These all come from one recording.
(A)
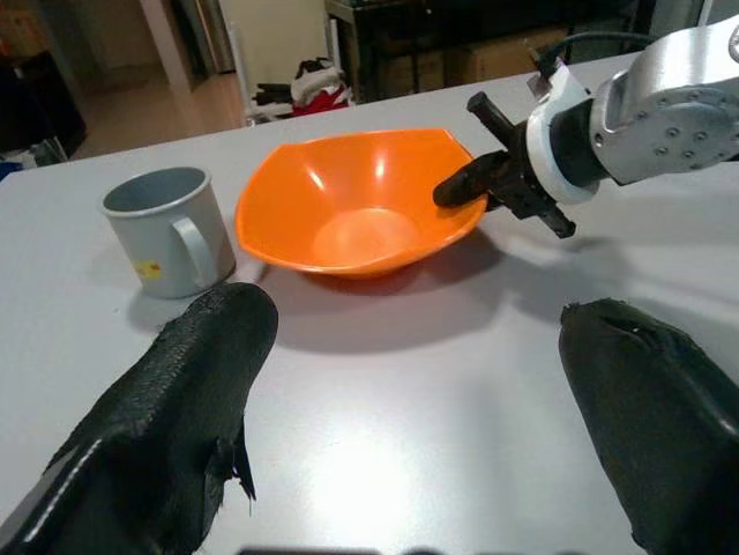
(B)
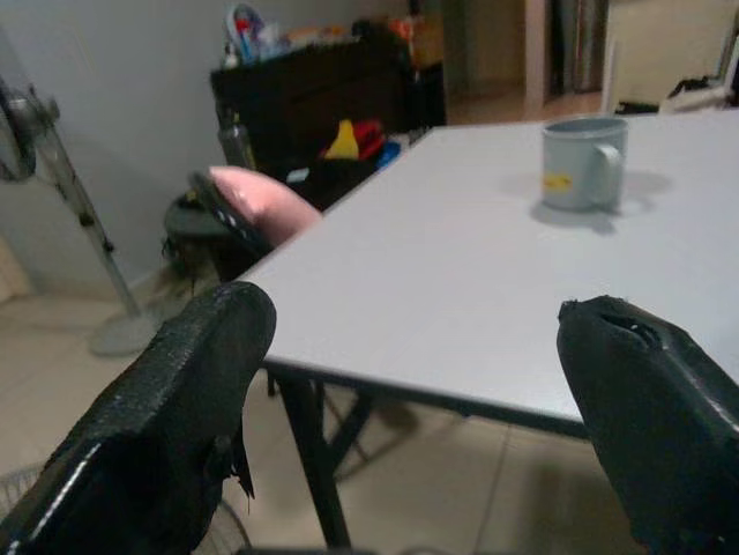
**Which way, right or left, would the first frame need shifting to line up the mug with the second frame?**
right

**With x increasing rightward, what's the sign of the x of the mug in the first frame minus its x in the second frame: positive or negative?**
negative

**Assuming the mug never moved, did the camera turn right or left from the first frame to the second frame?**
left

